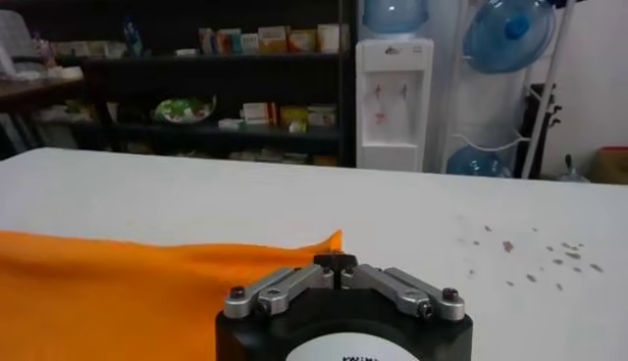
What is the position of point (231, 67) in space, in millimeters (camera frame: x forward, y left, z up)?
(1837, 497, 656)

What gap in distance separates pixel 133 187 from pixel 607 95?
6.329 ft

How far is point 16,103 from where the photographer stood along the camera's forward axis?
136.1 cm

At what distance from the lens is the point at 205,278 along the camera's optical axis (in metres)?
0.290

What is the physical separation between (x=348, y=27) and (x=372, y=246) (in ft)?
4.686

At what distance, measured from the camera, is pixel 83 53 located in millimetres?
1983

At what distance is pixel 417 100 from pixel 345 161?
52.4 cm

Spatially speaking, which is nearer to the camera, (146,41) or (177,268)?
(177,268)

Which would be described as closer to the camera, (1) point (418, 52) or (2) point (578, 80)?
(1) point (418, 52)

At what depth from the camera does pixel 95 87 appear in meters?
1.696

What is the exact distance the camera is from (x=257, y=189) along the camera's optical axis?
0.458m

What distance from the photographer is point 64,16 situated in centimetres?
198.0

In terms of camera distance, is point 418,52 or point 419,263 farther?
point 418,52

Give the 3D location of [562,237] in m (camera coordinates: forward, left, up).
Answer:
(0.330, -0.254, -0.058)

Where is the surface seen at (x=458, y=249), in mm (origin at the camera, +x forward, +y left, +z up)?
(326, -144, -69)

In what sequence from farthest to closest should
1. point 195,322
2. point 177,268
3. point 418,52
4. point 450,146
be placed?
1. point 450,146
2. point 418,52
3. point 177,268
4. point 195,322

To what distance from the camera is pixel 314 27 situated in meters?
1.631

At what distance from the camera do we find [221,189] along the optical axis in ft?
1.525

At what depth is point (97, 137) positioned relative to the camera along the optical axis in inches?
92.99

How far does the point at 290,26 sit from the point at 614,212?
1.616m

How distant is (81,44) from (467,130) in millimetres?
2350

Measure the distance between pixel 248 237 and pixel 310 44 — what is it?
4.680 ft

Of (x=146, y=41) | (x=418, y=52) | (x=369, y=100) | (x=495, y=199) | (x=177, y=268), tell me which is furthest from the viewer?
(x=146, y=41)
